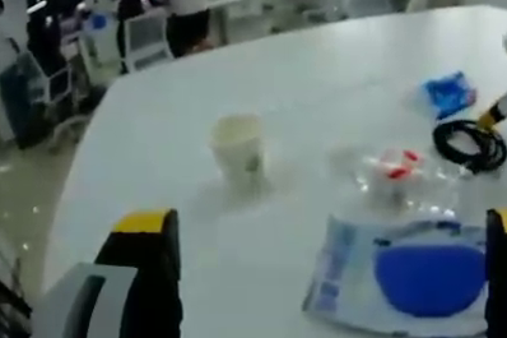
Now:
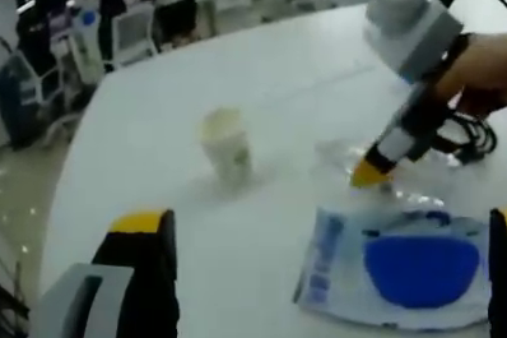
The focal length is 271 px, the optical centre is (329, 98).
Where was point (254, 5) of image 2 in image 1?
[264, 15]
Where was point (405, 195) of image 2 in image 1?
[416, 205]
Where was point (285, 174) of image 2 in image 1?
[297, 182]
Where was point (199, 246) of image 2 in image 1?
[208, 251]
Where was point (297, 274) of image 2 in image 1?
[307, 282]
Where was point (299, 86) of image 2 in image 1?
[311, 95]
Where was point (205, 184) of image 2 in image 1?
[216, 190]
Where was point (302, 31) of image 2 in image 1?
[314, 41]
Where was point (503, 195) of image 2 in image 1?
out of view
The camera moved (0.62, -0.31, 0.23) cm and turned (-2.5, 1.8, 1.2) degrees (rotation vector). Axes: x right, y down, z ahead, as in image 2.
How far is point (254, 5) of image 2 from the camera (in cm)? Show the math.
Same point in image 1: (264, 15)
Lens distortion: too large to triangulate
Estimated depth ≈ 292.6 cm
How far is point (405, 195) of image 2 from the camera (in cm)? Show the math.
Same point in image 1: (416, 205)
Lens distortion: too large to triangulate
Estimated depth ≈ 28.6 cm
